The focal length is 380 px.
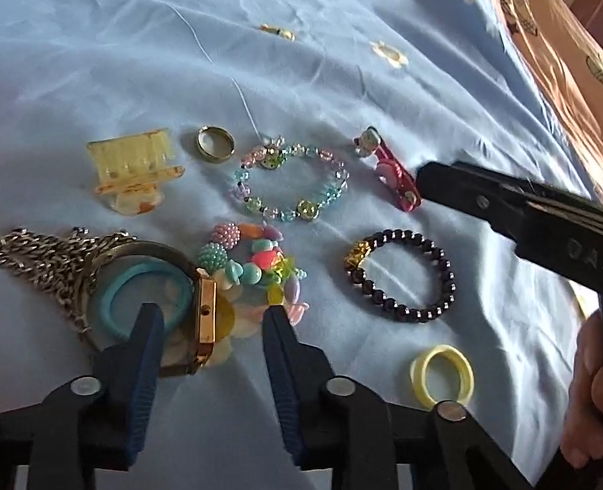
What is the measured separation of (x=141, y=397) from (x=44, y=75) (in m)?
0.203

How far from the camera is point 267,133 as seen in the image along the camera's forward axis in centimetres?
21.8

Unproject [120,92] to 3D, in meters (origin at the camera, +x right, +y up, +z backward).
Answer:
(-0.102, 0.090, -0.189)

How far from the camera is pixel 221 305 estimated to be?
161 mm

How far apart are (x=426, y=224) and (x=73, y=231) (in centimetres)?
20.2

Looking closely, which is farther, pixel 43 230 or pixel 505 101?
pixel 505 101

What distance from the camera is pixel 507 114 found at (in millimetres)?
467

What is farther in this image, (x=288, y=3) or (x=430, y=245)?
(x=288, y=3)

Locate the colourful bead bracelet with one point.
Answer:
(247,263)

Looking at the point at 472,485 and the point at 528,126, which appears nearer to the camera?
the point at 472,485

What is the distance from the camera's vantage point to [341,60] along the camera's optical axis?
10.71 inches

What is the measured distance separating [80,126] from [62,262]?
0.082 meters

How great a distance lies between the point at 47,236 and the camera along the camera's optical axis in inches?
5.55

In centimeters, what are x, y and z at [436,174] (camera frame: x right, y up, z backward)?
(6.4, 3.1, -16.6)

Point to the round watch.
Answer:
[143, 300]

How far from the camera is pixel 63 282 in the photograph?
13.4cm

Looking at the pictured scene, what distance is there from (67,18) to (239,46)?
13.4cm

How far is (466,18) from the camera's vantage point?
47.0cm

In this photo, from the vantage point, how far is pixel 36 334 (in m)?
0.120
